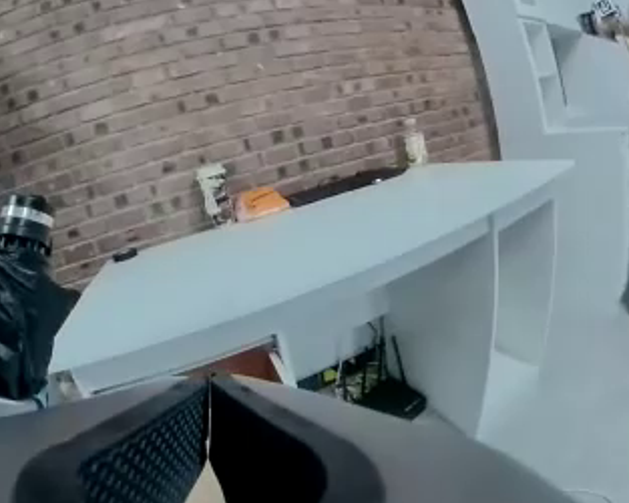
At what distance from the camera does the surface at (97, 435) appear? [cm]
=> 5.5 centimeters
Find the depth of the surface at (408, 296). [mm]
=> 992 millimeters
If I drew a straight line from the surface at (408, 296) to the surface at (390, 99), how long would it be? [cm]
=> 74.6 centimeters
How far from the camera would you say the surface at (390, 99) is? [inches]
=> 45.8 inches
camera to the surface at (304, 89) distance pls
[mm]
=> 987 millimeters
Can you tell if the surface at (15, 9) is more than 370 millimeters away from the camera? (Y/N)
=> Y
